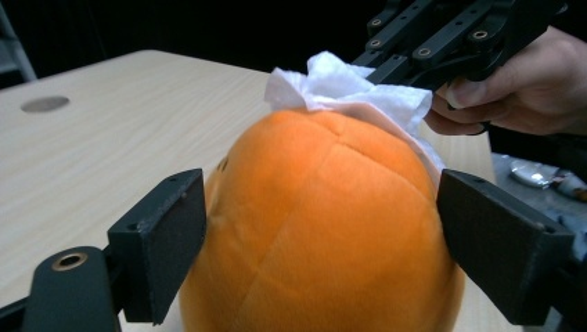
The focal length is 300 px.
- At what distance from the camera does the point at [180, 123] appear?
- 0.351 metres
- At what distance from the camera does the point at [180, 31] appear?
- 1.191 metres
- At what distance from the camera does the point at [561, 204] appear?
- 1.320 metres
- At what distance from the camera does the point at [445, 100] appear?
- 0.190 metres
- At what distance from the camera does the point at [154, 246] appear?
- 0.064 metres
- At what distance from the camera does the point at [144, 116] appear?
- 0.360 metres
